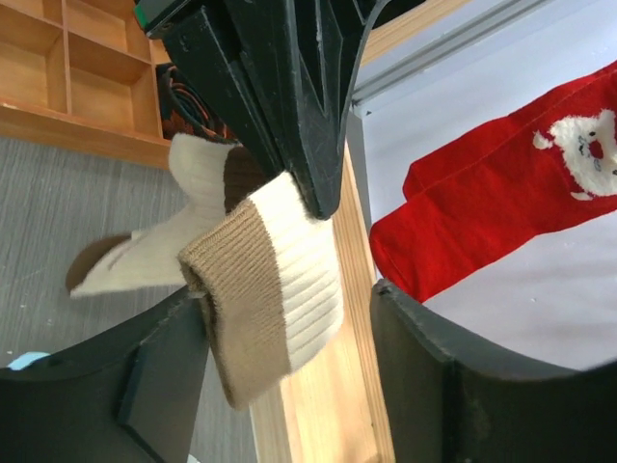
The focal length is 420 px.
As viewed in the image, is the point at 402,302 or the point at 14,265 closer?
the point at 402,302

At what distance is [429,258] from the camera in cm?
34.6

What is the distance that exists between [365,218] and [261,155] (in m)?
0.66

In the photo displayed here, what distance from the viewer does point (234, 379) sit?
0.446 feet

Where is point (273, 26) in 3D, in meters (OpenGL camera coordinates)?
(-0.010, 0.059, -0.120)

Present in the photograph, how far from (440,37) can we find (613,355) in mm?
596

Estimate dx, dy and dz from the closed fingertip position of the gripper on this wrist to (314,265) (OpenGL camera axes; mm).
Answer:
(9, 8, 5)

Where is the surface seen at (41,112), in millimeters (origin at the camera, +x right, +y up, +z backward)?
(-208, 93, -319)

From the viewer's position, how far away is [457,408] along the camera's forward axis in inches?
2.84

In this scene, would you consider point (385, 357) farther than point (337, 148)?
No

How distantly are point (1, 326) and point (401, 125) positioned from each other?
0.72m

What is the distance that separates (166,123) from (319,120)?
31.2cm

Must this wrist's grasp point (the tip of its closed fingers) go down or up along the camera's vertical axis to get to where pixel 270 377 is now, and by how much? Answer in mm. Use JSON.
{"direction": "down", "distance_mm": 31}

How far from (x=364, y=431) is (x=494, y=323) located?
0.24 metres

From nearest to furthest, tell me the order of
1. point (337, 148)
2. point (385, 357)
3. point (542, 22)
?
1. point (385, 357)
2. point (337, 148)
3. point (542, 22)

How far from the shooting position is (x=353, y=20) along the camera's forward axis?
0.16 metres

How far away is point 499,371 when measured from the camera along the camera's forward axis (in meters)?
0.07

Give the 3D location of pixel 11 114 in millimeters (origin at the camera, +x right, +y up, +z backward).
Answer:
(-226, 89, -310)

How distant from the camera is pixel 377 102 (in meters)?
0.88

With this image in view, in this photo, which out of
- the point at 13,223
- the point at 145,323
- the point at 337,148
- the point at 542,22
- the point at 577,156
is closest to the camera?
the point at 145,323

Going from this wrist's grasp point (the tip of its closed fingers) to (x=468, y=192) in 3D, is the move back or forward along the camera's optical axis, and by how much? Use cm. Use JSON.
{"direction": "forward", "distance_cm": 17.4}

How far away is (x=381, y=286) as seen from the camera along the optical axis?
5.45 inches

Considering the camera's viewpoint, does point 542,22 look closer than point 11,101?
No

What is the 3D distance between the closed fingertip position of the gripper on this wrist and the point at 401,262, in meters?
0.23

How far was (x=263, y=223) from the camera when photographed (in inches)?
5.07

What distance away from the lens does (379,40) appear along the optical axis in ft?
1.65

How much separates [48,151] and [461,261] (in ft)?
1.20
